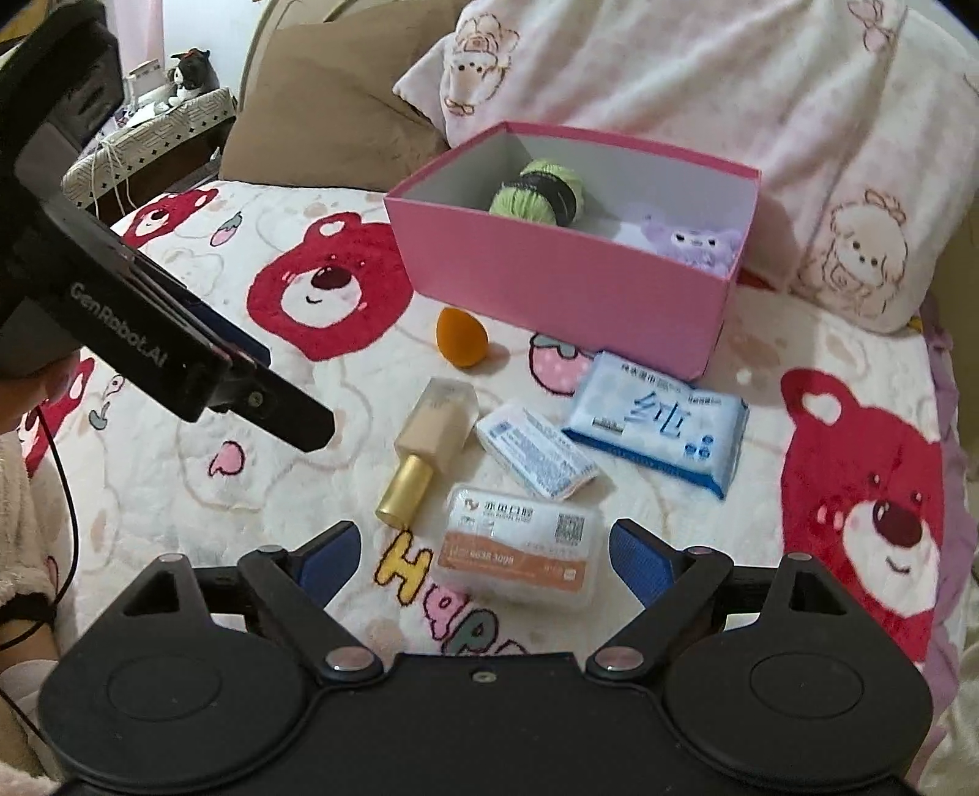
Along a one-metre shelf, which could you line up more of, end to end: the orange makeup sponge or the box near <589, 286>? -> The orange makeup sponge.
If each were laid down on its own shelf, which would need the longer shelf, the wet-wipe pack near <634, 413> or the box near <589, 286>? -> The box.
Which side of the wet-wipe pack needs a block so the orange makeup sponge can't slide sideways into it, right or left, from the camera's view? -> Left.
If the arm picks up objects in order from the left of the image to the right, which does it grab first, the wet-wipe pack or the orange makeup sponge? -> The orange makeup sponge.
